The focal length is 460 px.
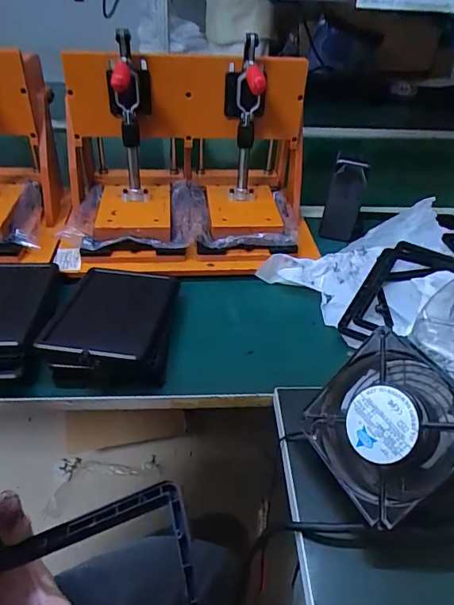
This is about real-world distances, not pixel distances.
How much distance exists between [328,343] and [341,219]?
30.7cm

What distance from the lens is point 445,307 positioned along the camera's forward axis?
0.39 metres

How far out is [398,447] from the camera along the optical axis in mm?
348

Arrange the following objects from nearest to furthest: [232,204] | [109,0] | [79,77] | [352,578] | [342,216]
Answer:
[352,578] < [79,77] < [232,204] < [342,216] < [109,0]

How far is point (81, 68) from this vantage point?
0.60 meters

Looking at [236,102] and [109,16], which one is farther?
[109,16]

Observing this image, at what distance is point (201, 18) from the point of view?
7.948ft

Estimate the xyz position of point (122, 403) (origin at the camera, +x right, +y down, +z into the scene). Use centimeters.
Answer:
(-11.1, 10.8, 48.6)

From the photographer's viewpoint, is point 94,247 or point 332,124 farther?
point 332,124

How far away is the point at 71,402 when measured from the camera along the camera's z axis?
47.8 centimetres

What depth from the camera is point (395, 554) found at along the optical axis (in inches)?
13.76

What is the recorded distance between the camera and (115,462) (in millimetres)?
1252

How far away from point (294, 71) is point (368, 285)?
0.990ft

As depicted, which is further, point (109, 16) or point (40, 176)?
point (109, 16)

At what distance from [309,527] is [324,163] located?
981 millimetres

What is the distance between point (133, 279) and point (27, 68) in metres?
0.33

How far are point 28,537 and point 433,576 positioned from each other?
289 millimetres

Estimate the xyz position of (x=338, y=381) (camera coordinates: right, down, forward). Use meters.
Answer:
(0.099, 0.070, 0.404)

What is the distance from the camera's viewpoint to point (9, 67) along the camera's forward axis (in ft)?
1.95

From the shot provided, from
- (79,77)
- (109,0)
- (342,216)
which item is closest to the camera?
(79,77)

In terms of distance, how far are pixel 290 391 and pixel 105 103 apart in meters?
0.47

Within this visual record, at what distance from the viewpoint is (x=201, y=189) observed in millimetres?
746

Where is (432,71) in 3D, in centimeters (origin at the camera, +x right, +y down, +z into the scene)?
(110.2, -124.2, 245.1)
